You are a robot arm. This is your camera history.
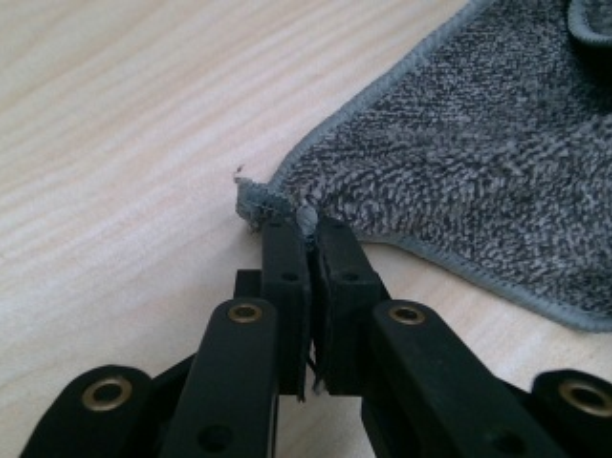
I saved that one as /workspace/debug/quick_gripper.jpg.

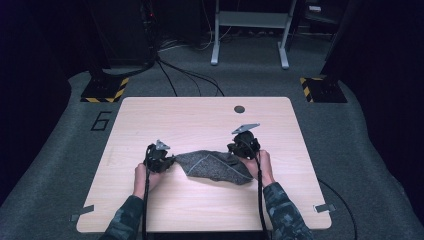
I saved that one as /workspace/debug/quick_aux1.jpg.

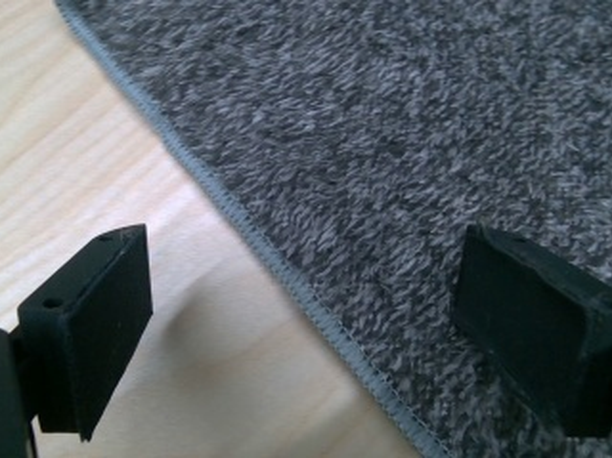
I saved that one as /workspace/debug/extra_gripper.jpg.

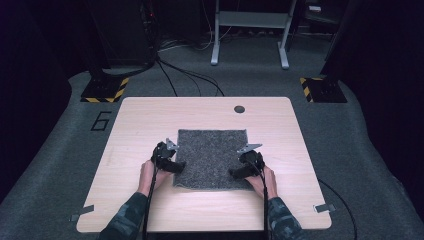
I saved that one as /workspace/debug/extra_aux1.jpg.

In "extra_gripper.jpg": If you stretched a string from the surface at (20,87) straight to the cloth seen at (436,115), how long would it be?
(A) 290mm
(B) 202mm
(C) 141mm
C

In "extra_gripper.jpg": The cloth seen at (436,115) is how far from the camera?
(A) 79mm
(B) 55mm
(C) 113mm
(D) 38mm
C

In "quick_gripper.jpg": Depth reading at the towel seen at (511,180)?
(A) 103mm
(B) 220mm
A

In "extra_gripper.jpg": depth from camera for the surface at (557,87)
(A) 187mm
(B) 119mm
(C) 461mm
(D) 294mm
B

